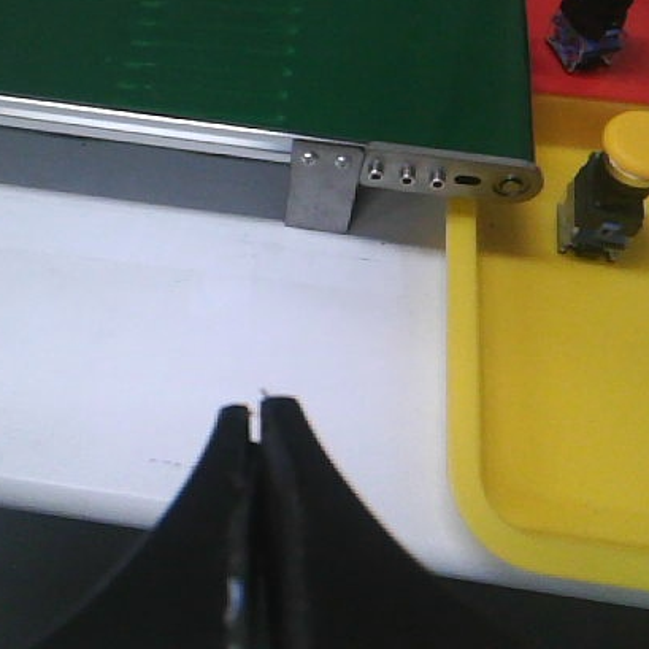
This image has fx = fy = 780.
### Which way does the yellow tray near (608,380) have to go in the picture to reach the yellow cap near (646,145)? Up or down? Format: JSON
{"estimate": "up"}

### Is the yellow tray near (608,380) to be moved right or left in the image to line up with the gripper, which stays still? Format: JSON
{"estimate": "left"}

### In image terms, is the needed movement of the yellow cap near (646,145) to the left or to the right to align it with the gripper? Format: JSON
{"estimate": "left"}

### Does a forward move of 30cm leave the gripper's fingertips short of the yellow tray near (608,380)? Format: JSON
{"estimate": false}

